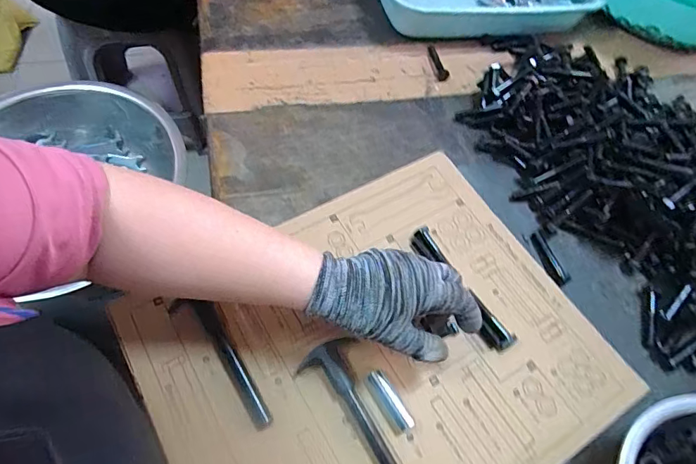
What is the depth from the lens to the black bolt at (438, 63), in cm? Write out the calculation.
Opposite edges: (428, 45), (445, 81)
True span across the view ≈ 5.3 cm
Apparent span = √((445 - 428)² + (81 - 45)²) = 40 px
Focal length ≈ 450 px
Depth = focal length · true span / apparent span = 450 · 5.3 / 40 = 59.6 cm
